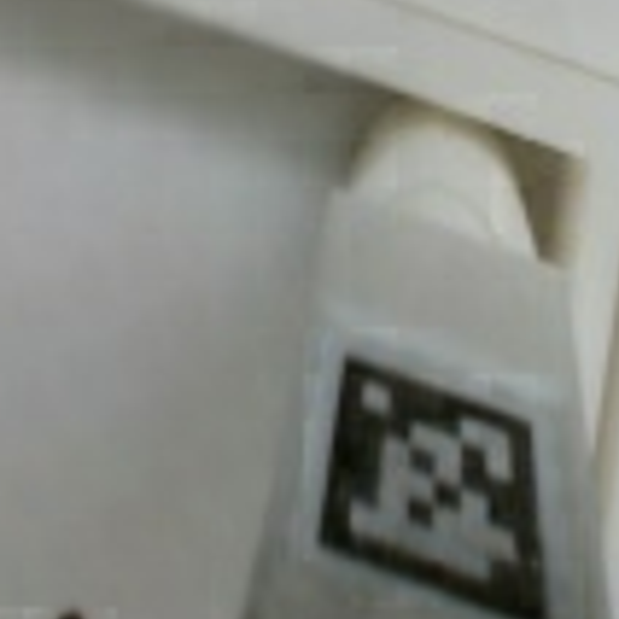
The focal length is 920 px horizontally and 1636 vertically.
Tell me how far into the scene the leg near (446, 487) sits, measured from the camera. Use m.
0.090 m

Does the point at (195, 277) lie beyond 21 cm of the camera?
Nope

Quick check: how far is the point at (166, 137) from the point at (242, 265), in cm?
1.8 cm

